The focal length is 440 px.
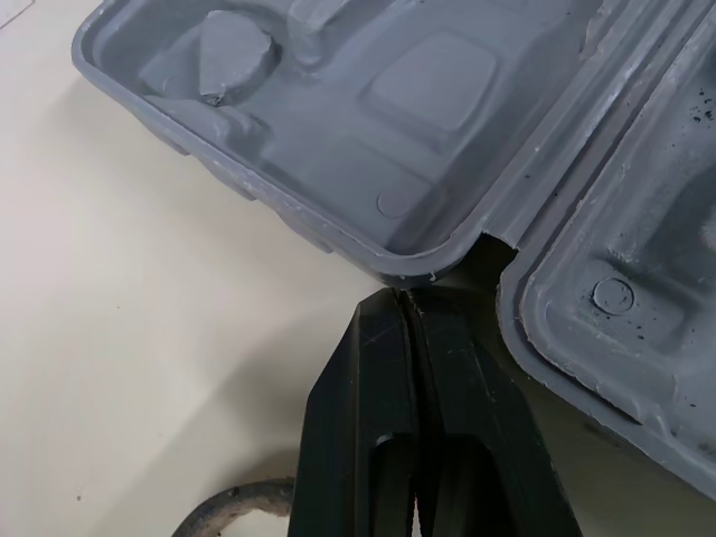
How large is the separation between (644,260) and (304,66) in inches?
3.74

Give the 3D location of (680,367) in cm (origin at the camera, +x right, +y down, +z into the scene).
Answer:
(5.8, 1.9, 7.8)

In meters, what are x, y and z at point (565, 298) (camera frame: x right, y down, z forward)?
(0.038, 0.006, 0.081)

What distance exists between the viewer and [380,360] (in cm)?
6.7

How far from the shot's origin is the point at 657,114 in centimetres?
8.7

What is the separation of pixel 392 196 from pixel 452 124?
0.025m

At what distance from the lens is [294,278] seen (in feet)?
0.341

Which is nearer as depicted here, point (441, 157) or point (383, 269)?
point (383, 269)

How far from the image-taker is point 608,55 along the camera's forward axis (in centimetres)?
9.2

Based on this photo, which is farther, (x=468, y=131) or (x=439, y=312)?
(x=468, y=131)

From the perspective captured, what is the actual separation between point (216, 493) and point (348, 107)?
9.7cm

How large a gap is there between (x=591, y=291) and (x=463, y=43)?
0.075m

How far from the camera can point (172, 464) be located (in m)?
0.096

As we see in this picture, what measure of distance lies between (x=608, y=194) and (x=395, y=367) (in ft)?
0.178

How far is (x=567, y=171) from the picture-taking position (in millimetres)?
85

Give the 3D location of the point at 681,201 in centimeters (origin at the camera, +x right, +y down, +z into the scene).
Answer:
(6.5, -1.3, 8.8)

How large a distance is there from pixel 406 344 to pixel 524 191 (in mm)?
38

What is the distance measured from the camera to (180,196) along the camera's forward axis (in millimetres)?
115

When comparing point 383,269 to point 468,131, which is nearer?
point 383,269

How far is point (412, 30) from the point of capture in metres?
0.121

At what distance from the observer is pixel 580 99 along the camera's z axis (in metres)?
0.089
